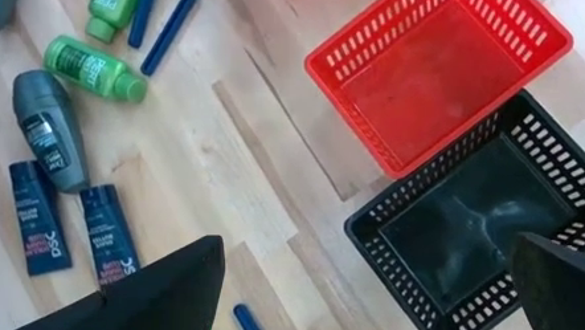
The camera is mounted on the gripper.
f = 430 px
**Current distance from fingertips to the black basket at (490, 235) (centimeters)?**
24 cm

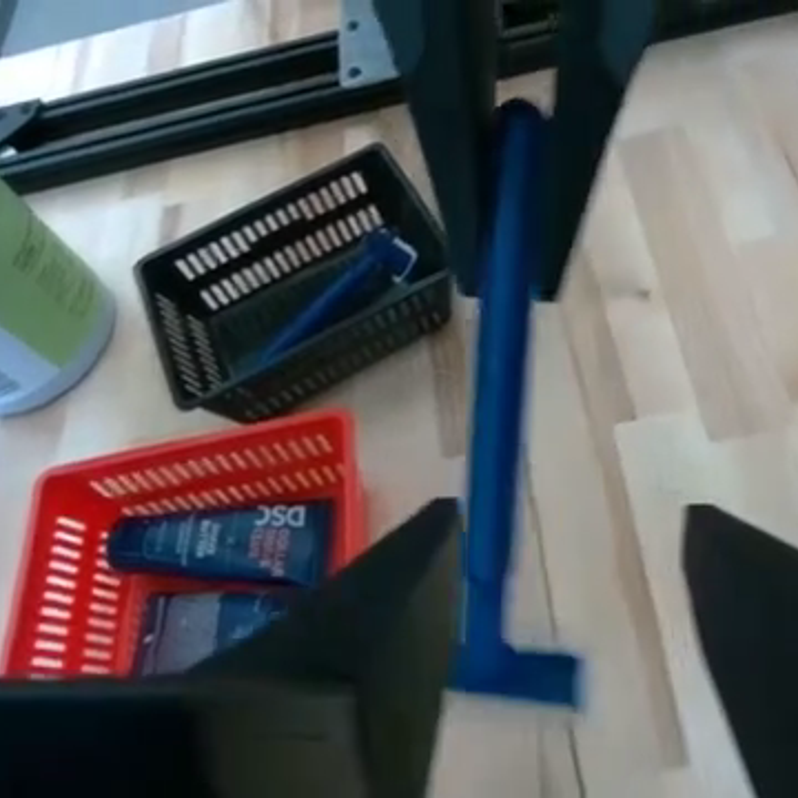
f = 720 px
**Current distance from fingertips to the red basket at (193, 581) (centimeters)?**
30 cm

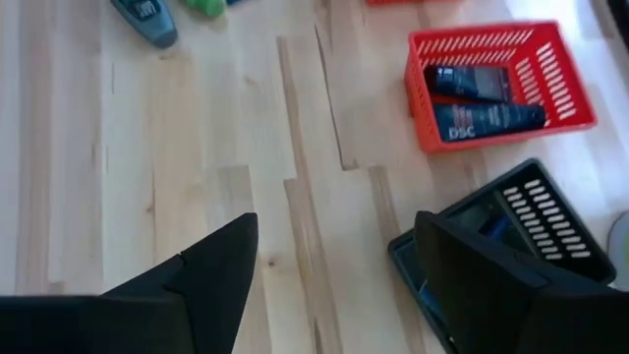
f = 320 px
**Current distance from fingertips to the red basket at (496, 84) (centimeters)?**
31 cm

